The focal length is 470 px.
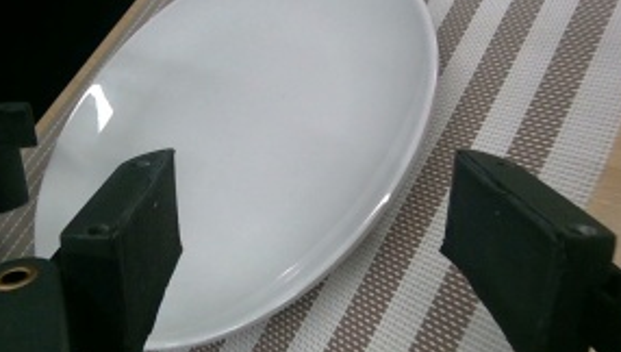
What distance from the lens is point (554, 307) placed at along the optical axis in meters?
0.071

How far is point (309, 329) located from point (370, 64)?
0.359 feet

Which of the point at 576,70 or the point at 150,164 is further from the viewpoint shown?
the point at 576,70

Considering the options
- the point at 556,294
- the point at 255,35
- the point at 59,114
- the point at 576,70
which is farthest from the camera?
the point at 59,114

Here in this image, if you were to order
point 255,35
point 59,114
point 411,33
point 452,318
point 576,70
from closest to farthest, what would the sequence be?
point 452,318, point 576,70, point 411,33, point 255,35, point 59,114

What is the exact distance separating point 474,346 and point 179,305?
103 mm

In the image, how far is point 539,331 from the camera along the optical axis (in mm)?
74

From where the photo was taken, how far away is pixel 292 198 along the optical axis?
18.5 cm

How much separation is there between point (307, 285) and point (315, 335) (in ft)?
0.072

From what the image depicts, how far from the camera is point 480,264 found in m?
0.090

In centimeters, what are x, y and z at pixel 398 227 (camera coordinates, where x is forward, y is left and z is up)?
(16.0, -2.9, -1.7)

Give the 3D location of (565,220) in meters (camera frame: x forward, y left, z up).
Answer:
(0.071, -0.037, -0.006)

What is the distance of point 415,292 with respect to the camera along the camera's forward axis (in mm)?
147

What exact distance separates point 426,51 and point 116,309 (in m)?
0.138

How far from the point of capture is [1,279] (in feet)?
0.208

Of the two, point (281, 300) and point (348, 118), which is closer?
point (281, 300)

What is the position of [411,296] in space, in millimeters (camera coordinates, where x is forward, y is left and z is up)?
(147, -30, -36)

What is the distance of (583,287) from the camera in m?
0.070

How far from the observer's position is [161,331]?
16.3 cm

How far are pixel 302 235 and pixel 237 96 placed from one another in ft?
0.296

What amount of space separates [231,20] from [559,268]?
223mm

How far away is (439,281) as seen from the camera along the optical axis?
0.146 meters

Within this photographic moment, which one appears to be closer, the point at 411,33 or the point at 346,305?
the point at 346,305
